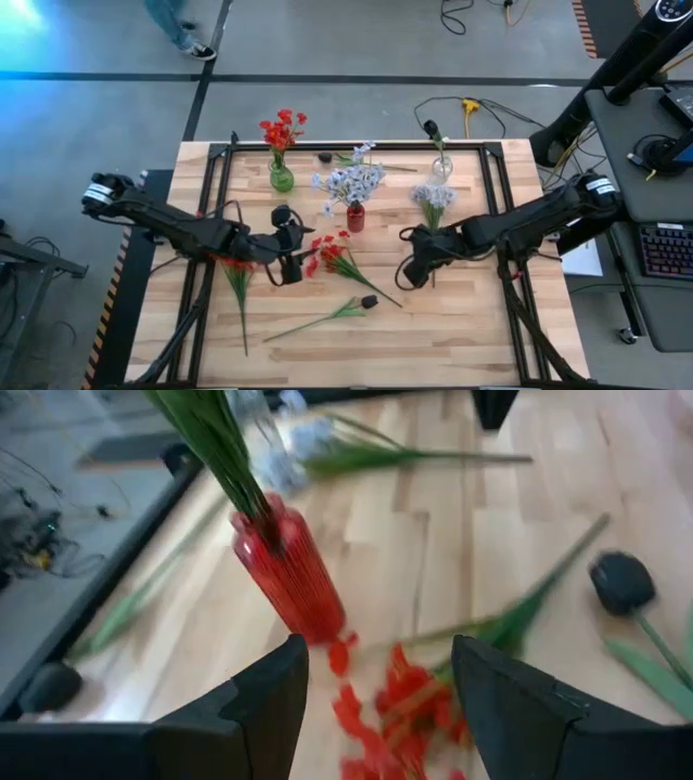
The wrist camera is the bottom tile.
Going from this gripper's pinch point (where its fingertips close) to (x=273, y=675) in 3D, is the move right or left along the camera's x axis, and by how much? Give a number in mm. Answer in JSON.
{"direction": "left", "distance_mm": 27}

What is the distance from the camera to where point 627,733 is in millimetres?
47

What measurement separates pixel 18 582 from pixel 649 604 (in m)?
2.754

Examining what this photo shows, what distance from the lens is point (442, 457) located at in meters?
0.425

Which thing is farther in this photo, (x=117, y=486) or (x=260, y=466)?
(x=117, y=486)

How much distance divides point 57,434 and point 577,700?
460.1 cm

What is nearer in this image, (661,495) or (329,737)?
(329,737)

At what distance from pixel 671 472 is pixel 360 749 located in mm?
377

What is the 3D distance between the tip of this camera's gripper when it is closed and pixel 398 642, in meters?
0.181

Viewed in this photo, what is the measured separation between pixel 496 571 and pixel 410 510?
0.390ft

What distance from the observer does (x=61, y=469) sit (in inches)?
112.57

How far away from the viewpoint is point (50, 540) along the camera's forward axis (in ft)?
7.241

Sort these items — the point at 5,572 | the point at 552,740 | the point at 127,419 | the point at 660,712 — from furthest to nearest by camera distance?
1. the point at 127,419
2. the point at 5,572
3. the point at 660,712
4. the point at 552,740

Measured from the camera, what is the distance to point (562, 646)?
0.253 metres

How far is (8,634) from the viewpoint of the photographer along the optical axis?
174.2cm

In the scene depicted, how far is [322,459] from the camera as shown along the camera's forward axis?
17.62 inches

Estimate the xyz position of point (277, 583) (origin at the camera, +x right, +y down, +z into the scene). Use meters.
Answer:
(-0.049, -0.003, 0.239)

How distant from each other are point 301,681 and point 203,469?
1.794 feet

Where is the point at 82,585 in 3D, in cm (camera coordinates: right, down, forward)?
(-141.7, -1.4, 184.5)

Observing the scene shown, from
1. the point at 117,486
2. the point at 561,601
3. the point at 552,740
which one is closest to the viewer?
the point at 552,740

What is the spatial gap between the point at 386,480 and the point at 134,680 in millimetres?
340

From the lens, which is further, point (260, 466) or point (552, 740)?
point (260, 466)

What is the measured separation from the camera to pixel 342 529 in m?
0.388

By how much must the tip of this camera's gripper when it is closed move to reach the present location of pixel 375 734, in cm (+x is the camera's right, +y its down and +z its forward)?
(0.6, 7.5, 11.5)

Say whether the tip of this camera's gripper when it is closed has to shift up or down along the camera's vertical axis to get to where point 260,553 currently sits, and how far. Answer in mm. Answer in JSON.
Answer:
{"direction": "up", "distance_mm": 41}

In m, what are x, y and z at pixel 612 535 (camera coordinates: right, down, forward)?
(0.227, -0.045, 0.300)

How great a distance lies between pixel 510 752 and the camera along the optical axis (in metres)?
0.075
